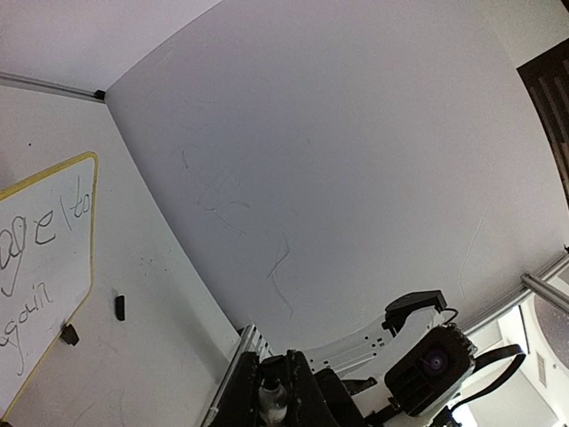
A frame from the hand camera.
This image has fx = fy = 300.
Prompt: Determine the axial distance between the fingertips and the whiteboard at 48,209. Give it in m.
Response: 0.142 metres

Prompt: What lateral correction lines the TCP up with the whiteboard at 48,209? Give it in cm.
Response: left 21.5 centimetres

